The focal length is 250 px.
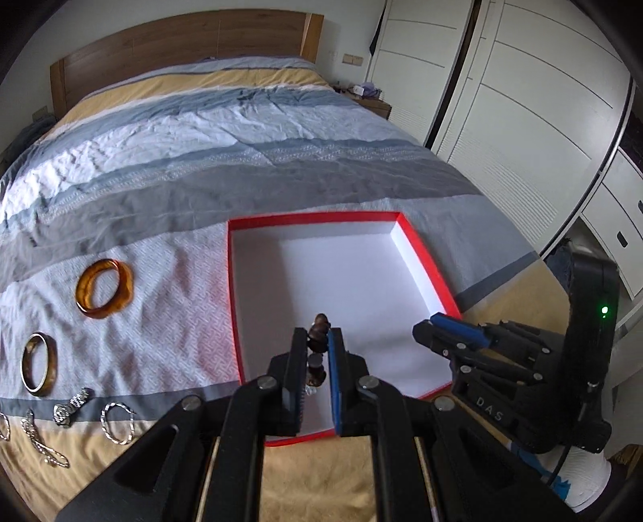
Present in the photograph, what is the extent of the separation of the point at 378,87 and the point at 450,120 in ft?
2.377

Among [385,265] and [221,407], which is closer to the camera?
[221,407]

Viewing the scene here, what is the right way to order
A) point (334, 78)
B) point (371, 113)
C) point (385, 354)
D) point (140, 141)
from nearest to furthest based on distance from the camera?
point (385, 354)
point (140, 141)
point (371, 113)
point (334, 78)

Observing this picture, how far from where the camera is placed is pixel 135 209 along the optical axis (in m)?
0.278

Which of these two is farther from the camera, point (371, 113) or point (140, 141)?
point (371, 113)

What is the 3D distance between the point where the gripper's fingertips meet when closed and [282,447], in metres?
0.104

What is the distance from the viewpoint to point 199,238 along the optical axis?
0.263 metres

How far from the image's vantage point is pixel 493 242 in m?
0.363

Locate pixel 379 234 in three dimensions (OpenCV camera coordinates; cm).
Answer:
(7.8, -4.6, 30.9)

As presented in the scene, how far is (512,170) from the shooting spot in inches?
32.68

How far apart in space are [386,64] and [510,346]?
1.963 metres

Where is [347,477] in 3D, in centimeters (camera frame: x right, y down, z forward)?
(2.2, 15.8, 13.7)

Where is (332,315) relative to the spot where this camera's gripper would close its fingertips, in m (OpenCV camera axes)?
(0.014, 0.008, 0.102)

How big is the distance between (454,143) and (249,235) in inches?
54.13

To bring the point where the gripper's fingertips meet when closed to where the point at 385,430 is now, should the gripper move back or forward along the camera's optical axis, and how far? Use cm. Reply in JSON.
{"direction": "back", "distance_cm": 7.4}

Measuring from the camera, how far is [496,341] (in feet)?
0.504

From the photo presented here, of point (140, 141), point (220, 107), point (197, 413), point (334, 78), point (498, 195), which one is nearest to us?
point (197, 413)

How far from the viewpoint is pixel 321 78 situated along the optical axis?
106.0 cm

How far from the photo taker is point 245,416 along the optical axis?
0.199 ft

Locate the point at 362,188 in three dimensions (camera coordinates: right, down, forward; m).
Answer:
(0.071, -0.132, 0.376)

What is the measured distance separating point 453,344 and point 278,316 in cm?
15.1

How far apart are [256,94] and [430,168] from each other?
0.719 metres

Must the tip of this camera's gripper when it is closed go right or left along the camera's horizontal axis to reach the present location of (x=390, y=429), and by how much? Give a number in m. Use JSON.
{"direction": "right", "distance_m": 0.021}

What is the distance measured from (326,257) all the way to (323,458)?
0.656 feet

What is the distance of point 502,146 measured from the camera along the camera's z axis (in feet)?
2.729

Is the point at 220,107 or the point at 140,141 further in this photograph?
the point at 220,107

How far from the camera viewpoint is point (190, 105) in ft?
2.030
